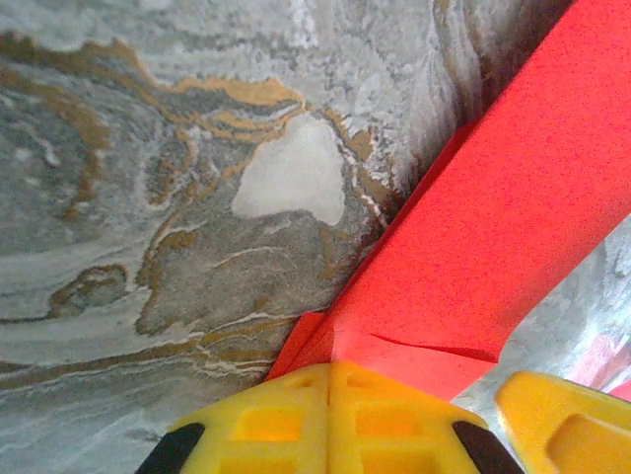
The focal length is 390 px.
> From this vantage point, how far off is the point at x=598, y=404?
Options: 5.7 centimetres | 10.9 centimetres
10.9 centimetres
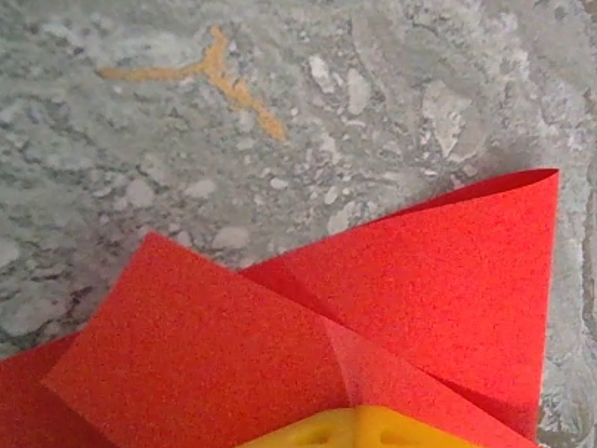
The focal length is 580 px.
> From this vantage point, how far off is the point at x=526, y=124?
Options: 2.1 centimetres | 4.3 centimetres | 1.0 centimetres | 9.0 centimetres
9.0 centimetres
